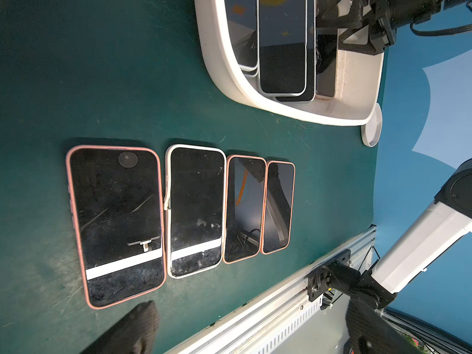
Q: To aim at the pink-cased phone @ (74,149), where should the TCP go, across and up or down?
A: 15.3 centimeters right and 4.0 centimeters down
B: 15.3 centimeters right and 4.0 centimeters up
C: 15.3 centimeters left and 4.0 centimeters down
D: 15.3 centimeters left and 4.0 centimeters up
A: D
Q: How far must I push the gripper forward so the fingertips line up with the pink-cased phone @ (74,149)?
A: 1.1 centimeters
B: 10.4 centimeters
C: 2.3 centimeters
D: 4.9 centimeters
A: B
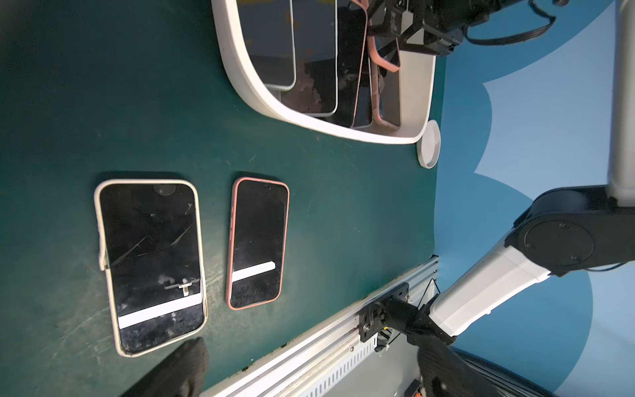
Q: To aim at the top pink-cased phone @ (245,178), where should the TCP go, across and up or down?
A: 7.8 centimeters left and 0.4 centimeters up
B: 7.8 centimeters right and 0.4 centimeters up
A: A
Q: How far must I push the gripper forward so the fingertips line up with the top pink-cased phone @ (245,178)?
A: 35.0 centimeters
B: 18.1 centimeters
A: B
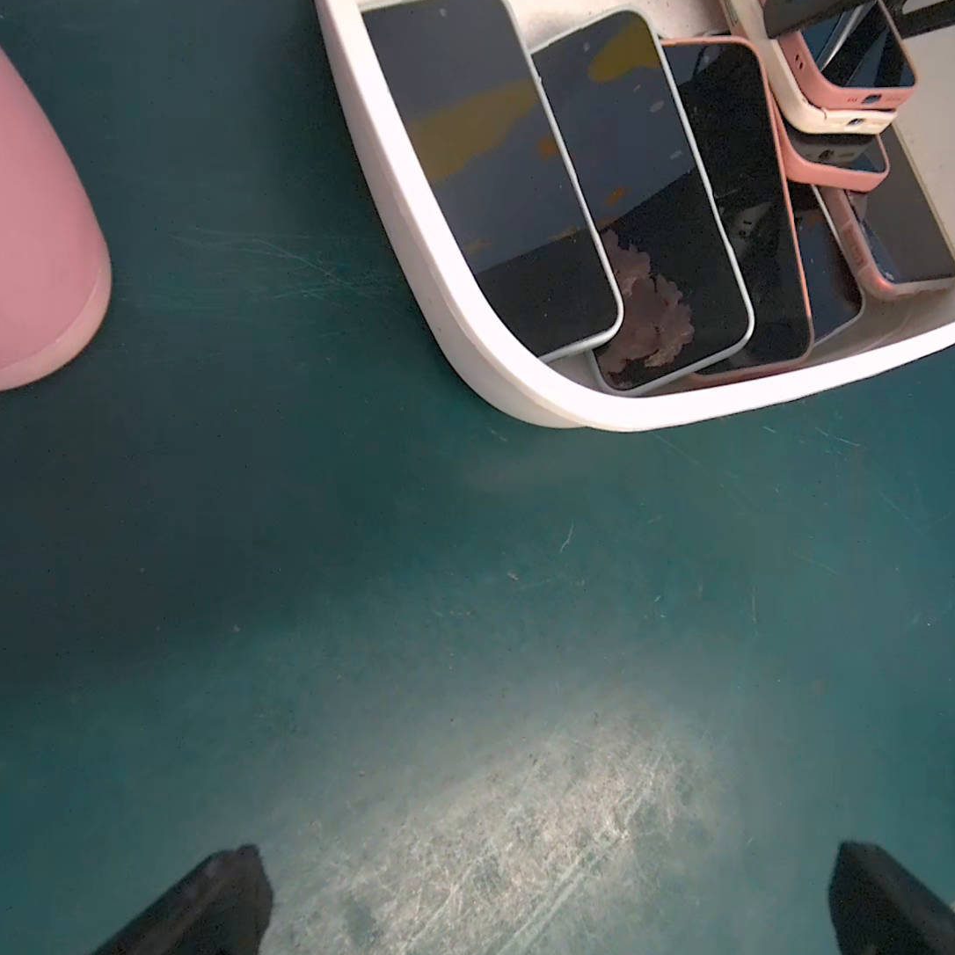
Q: To aim at the top pink-cased phone @ (828,97), where should the TCP go, across and up or down?
A: 12.9 centimeters right and 12.5 centimeters up
B: 12.9 centimeters left and 12.5 centimeters down
C: 12.9 centimeters left and 12.5 centimeters up
D: 12.9 centimeters right and 12.5 centimeters down
A: A
Q: How far must I push the gripper forward so the fingertips line up with the top pink-cased phone @ (828,97)?
A: 53.2 centimeters
B: 13.2 centimeters
C: 26.5 centimeters
A: C
